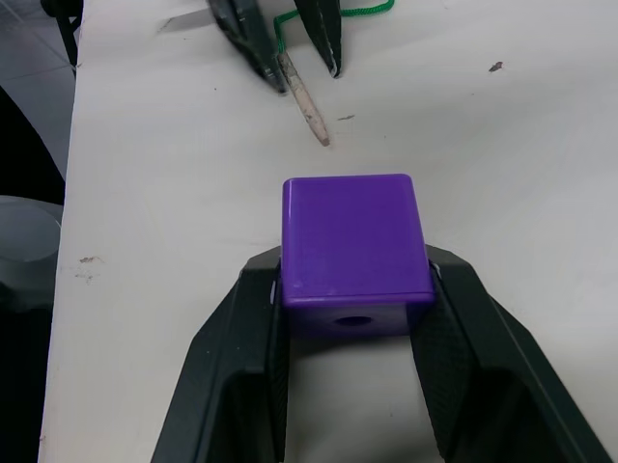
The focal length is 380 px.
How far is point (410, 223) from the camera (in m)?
0.078
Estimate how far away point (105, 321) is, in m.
0.100
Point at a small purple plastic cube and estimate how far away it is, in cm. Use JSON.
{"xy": [354, 252], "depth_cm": 7.5}
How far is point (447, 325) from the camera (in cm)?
6.5
